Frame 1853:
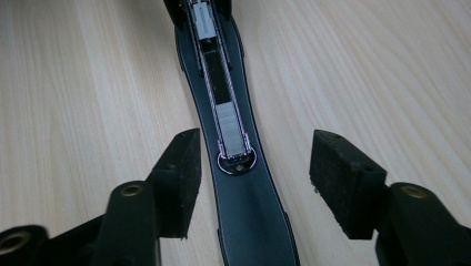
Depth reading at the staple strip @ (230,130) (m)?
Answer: 0.150 metres
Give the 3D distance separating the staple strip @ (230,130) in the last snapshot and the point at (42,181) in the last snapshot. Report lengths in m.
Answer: 0.158 metres
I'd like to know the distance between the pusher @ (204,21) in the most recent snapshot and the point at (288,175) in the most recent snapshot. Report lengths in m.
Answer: 0.128 metres
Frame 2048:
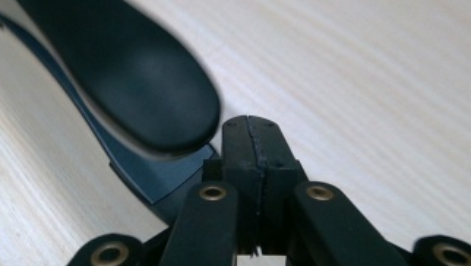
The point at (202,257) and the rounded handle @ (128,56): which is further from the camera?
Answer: The rounded handle @ (128,56)
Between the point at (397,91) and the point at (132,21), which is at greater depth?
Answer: The point at (397,91)
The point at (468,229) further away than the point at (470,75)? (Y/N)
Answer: N
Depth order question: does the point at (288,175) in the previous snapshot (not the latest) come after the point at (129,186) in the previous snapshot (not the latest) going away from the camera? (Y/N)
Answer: Y
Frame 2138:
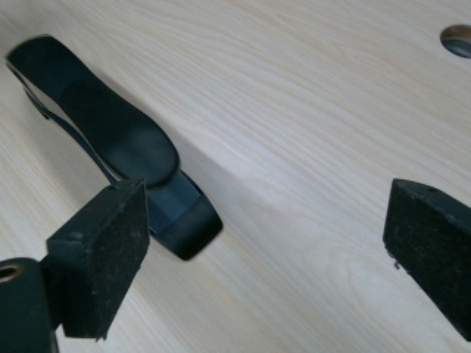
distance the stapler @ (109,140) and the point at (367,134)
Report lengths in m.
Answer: 0.201 metres
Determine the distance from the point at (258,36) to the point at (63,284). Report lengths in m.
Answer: 0.319 metres
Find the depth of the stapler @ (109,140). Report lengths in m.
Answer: 0.185 metres
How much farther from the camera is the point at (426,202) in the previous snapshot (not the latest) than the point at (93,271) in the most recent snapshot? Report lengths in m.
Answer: 0.126 metres
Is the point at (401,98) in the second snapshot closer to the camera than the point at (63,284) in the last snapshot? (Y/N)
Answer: N
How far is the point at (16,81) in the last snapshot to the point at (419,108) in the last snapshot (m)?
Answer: 0.386 metres
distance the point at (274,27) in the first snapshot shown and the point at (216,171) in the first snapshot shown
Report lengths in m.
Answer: 0.137 metres
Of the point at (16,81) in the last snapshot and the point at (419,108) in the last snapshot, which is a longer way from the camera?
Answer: The point at (16,81) in the last snapshot
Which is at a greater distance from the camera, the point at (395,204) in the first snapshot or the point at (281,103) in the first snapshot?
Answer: The point at (281,103) in the first snapshot
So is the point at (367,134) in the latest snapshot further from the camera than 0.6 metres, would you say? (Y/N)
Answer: N
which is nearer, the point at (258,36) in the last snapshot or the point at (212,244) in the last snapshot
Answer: The point at (212,244) in the last snapshot
